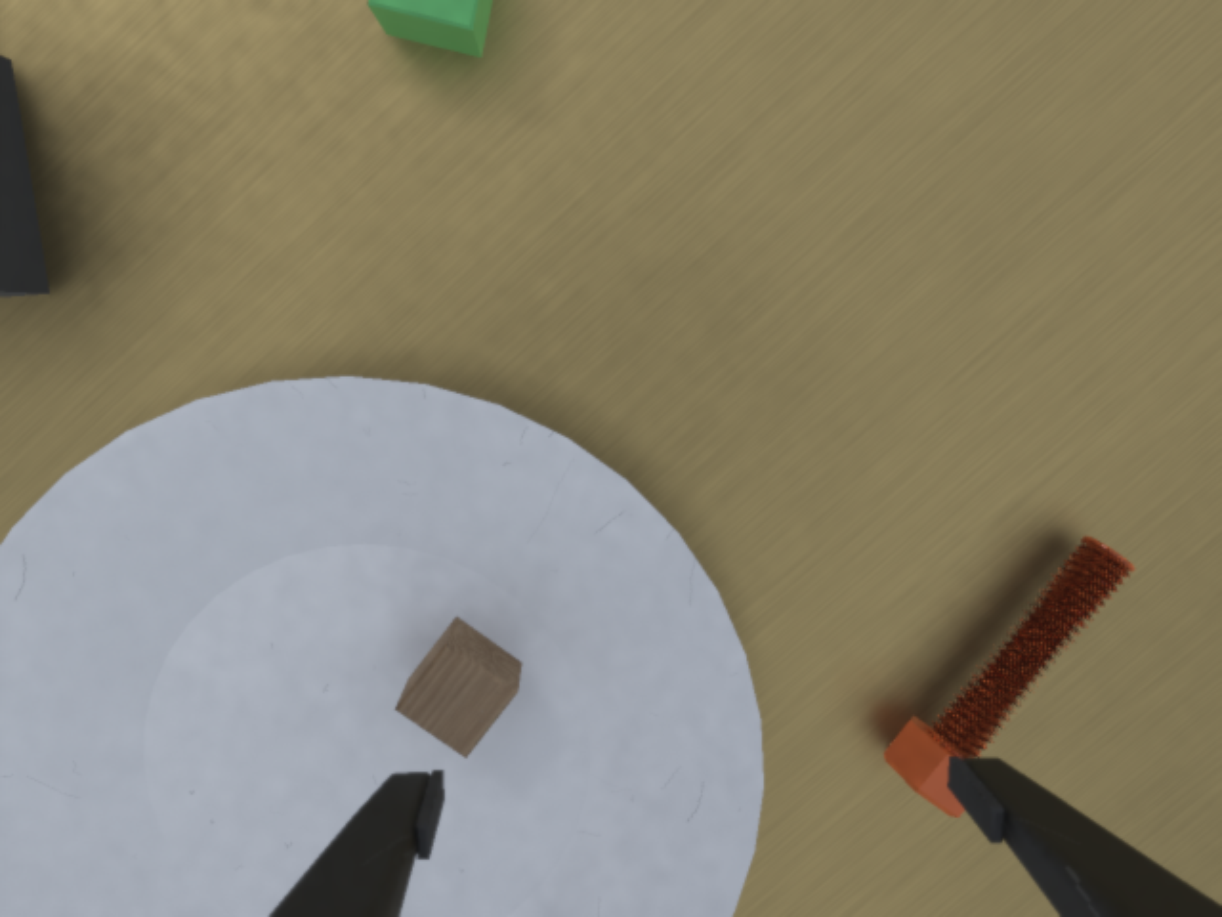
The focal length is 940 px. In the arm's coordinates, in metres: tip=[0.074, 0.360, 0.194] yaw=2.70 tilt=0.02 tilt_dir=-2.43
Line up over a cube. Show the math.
Cube: at (461, 686)
Spot straight below the gripper: (637, 563)
Gap right in the picture ~ -0.046 m
Gap up in the picture ~ -0.029 m
Picture right, in the arm's axes = (cos(yaw), sin(yaw)) = (cos(2.70), sin(2.70)) = (-0.904, 0.427)
Picture up, in the arm's axes = (-sin(yaw), cos(yaw)) = (-0.427, -0.904)
Move = gap right * picture right + gap up * picture up = -0.046 * (-0.904, 0.427) + (-0.029) * (-0.427, -0.904) = (0.054, 0.007) m
Target = tip + move = (0.074, 0.360) + (0.054, 0.007) = (0.128, 0.367) m
Length of the move = sqrt(0.054**2 + 0.007**2) = 0.054 m
Lined up before moving (within 0.02 m)? 0.054 >= 0.02, so no
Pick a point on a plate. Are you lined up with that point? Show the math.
Plate: at (294, 637)
Spot straight below the gripper: (637, 563)
Gap right in the picture ~ -0.095 m
Gap up in the picture ~ -0.024 m
Picture right, in the arm's axes = (cos(yaw), sin(yaw)) = (cos(2.70), sin(2.70)) = (-0.904, 0.427)
Picture up, in the arm's axes = (-sin(yaw), cos(yaw)) = (-0.427, -0.904)
Move = gap right * picture right + gap up * picture up = -0.095 * (-0.904, 0.427) + (-0.024) * (-0.427, -0.904) = (0.096, -0.019) m
Target = tip + move = (0.074, 0.360) + (0.096, -0.019) = (0.170, 0.341) m
Length of the move = sqrt(0.096**2 + (-0.019)**2) = 0.098 m
Lined up (within 0.02 m)? 0.098 >= 0.02, so no
